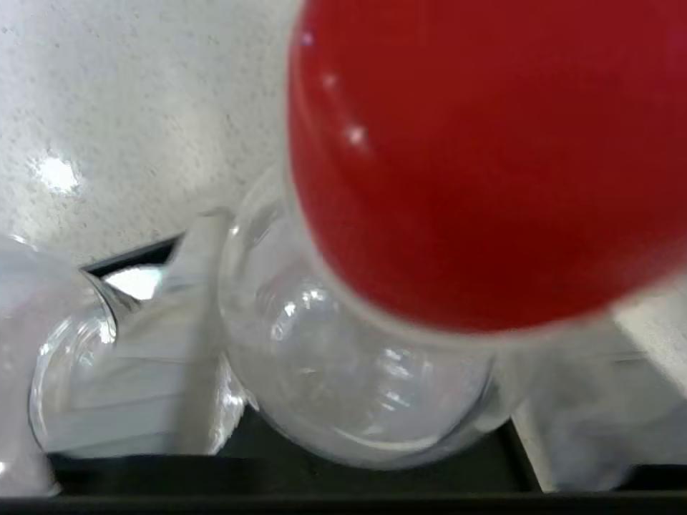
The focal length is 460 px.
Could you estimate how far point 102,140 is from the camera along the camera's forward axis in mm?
244

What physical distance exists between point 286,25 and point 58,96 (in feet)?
0.436

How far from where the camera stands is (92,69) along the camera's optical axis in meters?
0.252

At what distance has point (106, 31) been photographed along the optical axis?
258 millimetres

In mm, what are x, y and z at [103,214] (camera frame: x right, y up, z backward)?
(-126, 23, -236)

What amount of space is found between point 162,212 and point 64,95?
0.091 metres

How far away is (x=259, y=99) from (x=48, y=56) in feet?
0.411

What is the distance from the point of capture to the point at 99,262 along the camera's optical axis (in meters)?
0.229

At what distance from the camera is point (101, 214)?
9.29 inches

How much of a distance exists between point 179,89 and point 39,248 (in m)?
0.112

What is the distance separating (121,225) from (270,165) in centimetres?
8.4

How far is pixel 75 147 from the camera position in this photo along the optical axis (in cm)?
24.3

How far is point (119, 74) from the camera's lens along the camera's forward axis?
0.251 metres

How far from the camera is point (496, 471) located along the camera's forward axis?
209mm

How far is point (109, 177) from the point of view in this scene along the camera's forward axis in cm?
24.0

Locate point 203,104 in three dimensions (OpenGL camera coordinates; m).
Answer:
(-0.076, 0.083, -0.248)

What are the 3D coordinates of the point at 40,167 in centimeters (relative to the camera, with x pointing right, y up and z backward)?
(-16.3, 4.9, -24.0)
